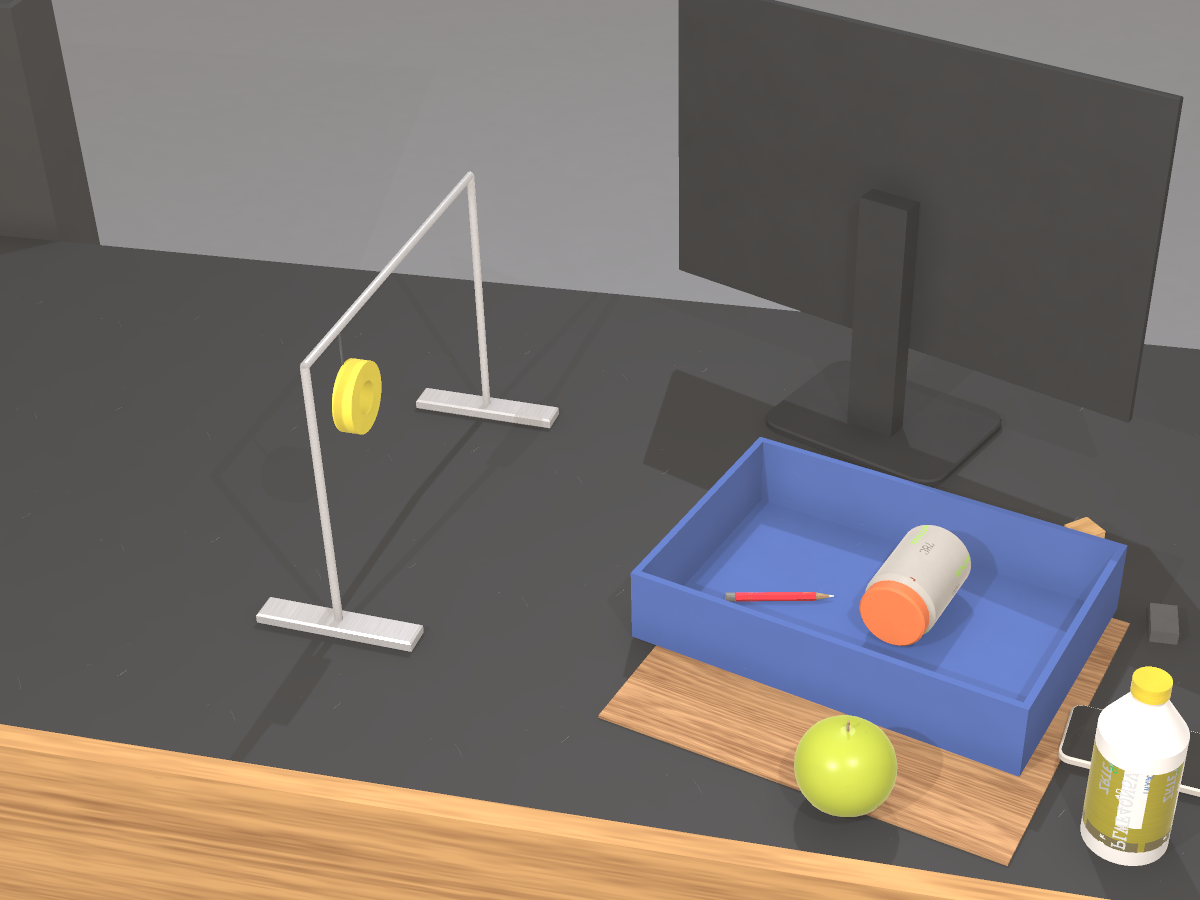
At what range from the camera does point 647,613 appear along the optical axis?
1.684 meters

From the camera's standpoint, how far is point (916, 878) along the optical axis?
112.3 centimetres

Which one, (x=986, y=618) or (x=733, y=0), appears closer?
(x=986, y=618)

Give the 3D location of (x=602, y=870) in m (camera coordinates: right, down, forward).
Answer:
(0.002, 0.270, 1.169)

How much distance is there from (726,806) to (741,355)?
740 mm

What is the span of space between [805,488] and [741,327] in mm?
397

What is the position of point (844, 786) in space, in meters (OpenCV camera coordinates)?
(0.196, 0.270, 1.462)

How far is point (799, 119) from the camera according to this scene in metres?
1.884

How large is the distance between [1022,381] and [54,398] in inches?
42.80

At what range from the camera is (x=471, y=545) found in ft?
6.042

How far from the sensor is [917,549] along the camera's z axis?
1691mm

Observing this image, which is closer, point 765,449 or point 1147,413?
point 765,449

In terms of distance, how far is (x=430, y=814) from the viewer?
1.180m

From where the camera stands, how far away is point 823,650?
1.590 meters

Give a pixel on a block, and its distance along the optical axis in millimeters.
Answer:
(1163, 623), 1690 millimeters

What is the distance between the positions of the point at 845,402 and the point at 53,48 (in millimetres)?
1140

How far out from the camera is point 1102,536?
5.873ft

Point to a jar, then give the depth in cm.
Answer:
[915,585], 165.4 cm

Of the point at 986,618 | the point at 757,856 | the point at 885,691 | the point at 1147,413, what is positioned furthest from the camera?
the point at 1147,413
